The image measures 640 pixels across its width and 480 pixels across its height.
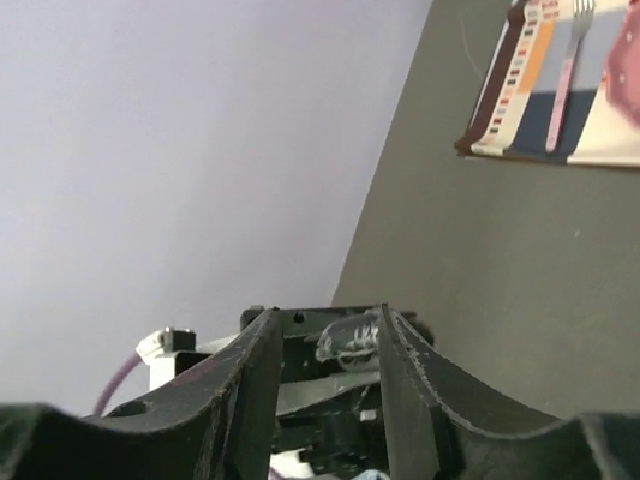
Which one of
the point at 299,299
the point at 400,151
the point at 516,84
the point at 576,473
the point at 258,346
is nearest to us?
the point at 576,473

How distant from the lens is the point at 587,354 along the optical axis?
1.484 feet

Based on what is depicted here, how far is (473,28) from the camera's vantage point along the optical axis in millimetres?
733

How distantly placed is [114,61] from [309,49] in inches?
12.06

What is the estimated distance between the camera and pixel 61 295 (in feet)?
2.240

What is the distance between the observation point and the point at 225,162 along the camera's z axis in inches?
30.08

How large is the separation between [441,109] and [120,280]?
1.837ft

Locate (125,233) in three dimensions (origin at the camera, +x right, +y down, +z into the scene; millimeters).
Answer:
(-288, -9, 710)

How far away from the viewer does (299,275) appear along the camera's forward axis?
86.2 centimetres

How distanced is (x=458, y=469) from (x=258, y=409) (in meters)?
0.056

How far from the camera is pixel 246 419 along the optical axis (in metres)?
0.086

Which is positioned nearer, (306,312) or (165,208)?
(306,312)

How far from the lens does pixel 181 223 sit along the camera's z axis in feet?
2.454

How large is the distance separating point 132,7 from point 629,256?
0.694 metres

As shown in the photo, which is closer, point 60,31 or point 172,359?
point 172,359

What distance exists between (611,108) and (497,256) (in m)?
0.206

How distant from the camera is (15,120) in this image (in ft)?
2.039

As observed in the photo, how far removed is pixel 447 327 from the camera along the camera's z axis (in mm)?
611

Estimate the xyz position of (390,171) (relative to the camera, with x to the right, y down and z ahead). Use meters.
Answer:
(0.122, -0.117, 0.805)

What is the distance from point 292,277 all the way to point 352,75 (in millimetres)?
379

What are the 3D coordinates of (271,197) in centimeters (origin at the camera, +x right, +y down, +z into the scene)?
(-8.1, -7.2, 81.1)

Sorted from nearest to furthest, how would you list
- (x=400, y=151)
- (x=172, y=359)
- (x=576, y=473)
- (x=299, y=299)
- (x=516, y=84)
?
(x=576, y=473)
(x=172, y=359)
(x=516, y=84)
(x=400, y=151)
(x=299, y=299)
